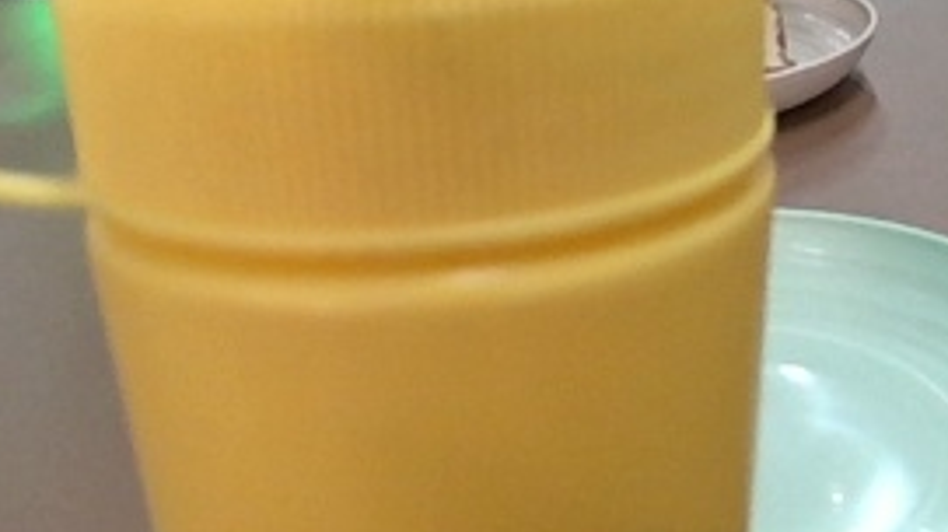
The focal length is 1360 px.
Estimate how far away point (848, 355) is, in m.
0.371
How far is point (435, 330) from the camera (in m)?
0.084
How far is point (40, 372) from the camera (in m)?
0.426
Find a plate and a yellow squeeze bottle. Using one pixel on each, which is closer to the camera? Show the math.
Plate: at (942, 404), depth ≈ 34.3 cm
Yellow squeeze bottle: at (421, 106), depth ≈ 7.9 cm
Comparison: 7.9 < 34.3
Answer: yellow squeeze bottle
